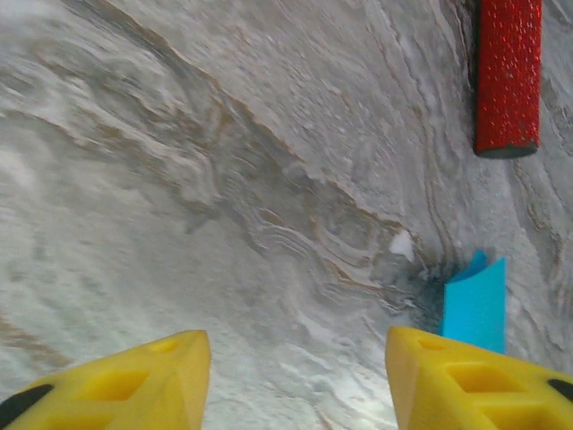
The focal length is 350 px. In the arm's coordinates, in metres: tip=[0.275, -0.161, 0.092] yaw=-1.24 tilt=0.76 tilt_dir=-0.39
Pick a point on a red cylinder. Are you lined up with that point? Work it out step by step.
Red cylinder: at (510, 22)
Spot straight below the gripper: (205, 306)
Offset right in the image ≈ 0.204 m
Offset up in the image ≈ 0.186 m
Image right, in the arm's axes = (cos(yaw), sin(yaw)) = (cos(-1.24), sin(-1.24)) = (0.325, -0.946)
Image up, in the arm's axes = (-sin(yaw), cos(yaw)) = (0.946, 0.325)
Move = offset right × image right + offset up × image up = 0.204 × (0.325, -0.946) + 0.186 × (0.946, 0.325) = (0.242, -0.133) m
New position = tip + move = (0.275, -0.161) + (0.242, -0.133) = (0.517, -0.294) m
Distance to move = √(0.242² + (-0.133)²) = 0.276 m
Lined up (within 0.02 m)? 0.276 ≥ 0.02, so no
